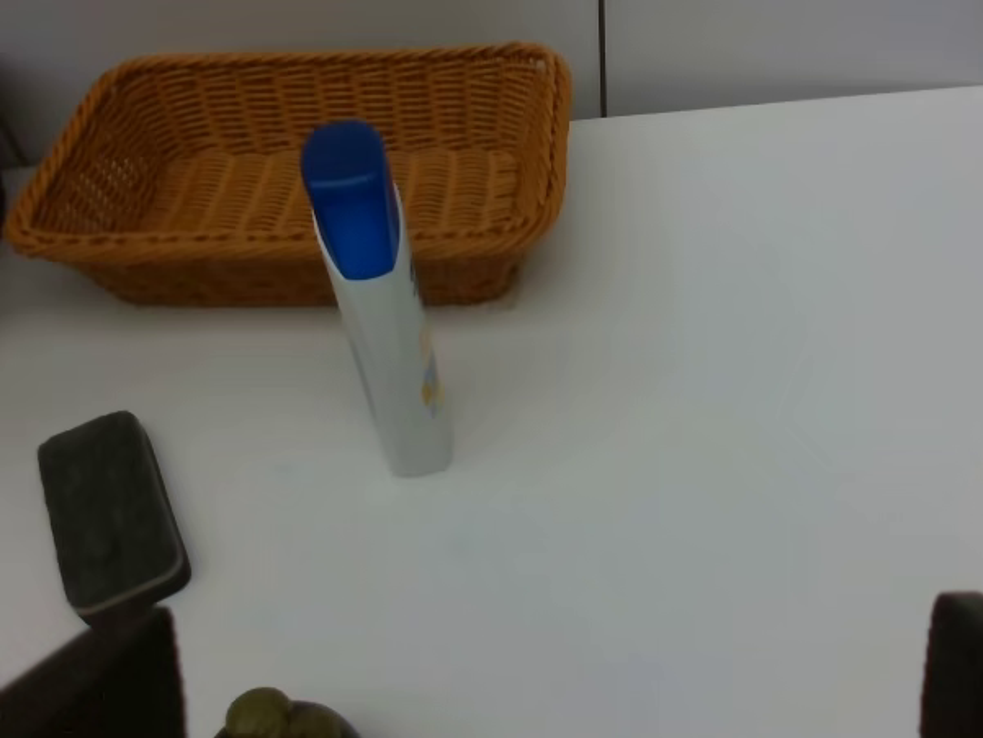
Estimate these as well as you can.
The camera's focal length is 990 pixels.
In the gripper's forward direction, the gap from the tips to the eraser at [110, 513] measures 29.5 centimeters.
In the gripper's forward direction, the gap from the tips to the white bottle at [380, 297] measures 26.7 centimeters.
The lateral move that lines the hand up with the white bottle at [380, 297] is 5.0 centimeters to the left.
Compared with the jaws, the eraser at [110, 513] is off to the left.
